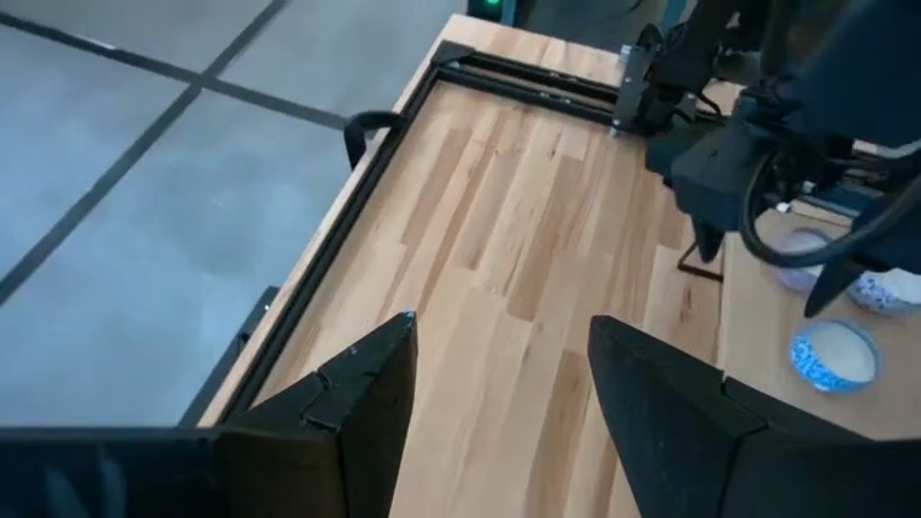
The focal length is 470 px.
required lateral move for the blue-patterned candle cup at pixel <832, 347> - Right.
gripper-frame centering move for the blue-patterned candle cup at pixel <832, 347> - 31 cm to the right, then 15 cm down.
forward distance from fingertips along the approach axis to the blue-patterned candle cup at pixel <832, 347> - 25 cm.
